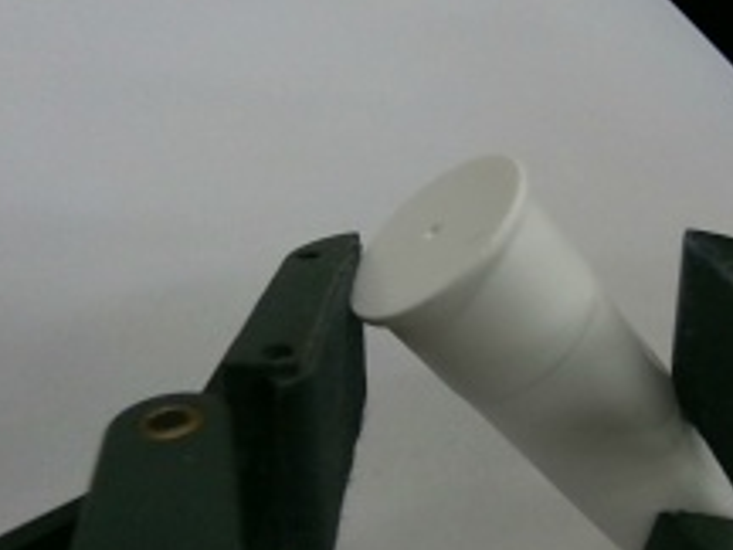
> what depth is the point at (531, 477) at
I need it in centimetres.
I'd estimate 19.3 centimetres.
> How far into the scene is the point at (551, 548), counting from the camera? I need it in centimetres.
18.2 centimetres, roughly.
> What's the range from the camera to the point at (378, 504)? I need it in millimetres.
Somewhere near 170 millimetres.
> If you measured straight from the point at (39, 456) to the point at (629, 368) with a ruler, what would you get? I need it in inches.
It comes to 4.3 inches.
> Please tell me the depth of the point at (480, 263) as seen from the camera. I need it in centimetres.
7.5 centimetres from the camera.
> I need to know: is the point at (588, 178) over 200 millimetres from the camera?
Yes
